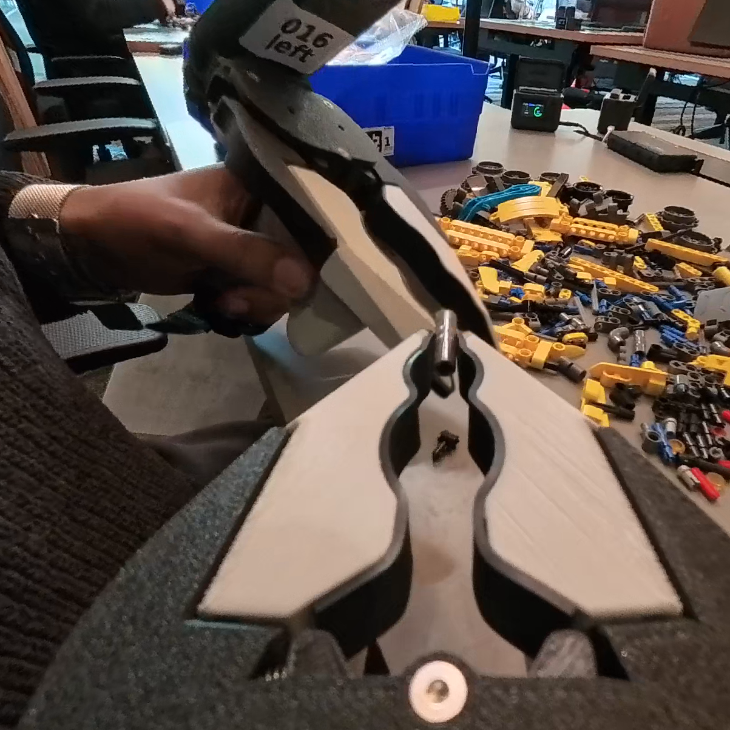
depth from camera for the point at (238, 280)
a. 462 mm
b. 240 mm

b

Find the depth of the point at (78, 285).
a. 264 mm
b. 181 mm

a

Which is the far one, the point at (599, 319) or the point at (698, 405)?
a. the point at (599, 319)
b. the point at (698, 405)

a

What is the depth value of the point at (169, 47)?
a. 820 mm
b. 1650 mm
c. 408 mm
d. 203 mm

b

What's the camera's distance to the point at (152, 305)?
a. 411 mm
b. 1442 mm
c. 769 mm
d. 2702 mm

a

What's the camera's distance to the point at (428, 67)?
a. 514 mm
b. 236 mm

a

Give the 3D distance separating the point at (238, 280) and the point at (169, 47).
a. 426 mm
b. 865 mm
c. 1757 mm

c

